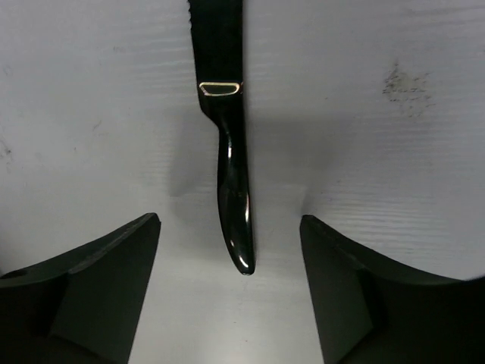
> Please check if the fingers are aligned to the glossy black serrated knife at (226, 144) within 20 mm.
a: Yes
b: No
b
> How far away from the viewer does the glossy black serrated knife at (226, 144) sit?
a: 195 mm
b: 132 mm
b
